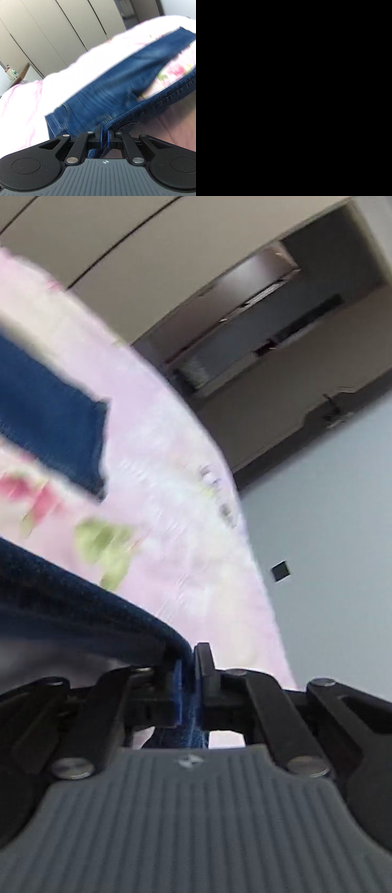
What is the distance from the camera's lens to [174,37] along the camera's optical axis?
478 mm

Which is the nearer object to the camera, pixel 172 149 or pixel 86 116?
pixel 172 149

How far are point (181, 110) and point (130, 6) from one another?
4694mm

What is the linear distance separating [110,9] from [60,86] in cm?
166.7

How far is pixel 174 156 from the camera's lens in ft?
0.172

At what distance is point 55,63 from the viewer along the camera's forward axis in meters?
1.727

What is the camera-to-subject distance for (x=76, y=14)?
134.0 centimetres

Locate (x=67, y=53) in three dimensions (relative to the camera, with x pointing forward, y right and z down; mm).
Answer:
(1686, -512, -729)

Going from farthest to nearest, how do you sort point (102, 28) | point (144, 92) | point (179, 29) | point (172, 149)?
point (102, 28) > point (179, 29) > point (144, 92) > point (172, 149)

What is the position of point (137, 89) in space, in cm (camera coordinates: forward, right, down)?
(36.1, 13.1, -2.9)

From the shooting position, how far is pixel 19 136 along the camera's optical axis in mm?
430

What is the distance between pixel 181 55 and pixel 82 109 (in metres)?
0.510

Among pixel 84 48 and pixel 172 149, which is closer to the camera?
pixel 172 149

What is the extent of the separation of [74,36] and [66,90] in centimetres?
139.3

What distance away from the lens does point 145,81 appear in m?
0.382

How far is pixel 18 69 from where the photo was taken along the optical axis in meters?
1.534

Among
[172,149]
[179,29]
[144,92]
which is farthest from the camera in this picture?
[179,29]

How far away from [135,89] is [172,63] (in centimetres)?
22.3

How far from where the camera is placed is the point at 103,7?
1.372 metres

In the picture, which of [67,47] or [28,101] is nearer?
[28,101]

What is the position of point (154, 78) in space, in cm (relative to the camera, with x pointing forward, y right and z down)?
(37.7, 20.9, -7.5)

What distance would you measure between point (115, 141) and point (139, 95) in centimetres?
28.5

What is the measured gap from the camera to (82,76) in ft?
1.819
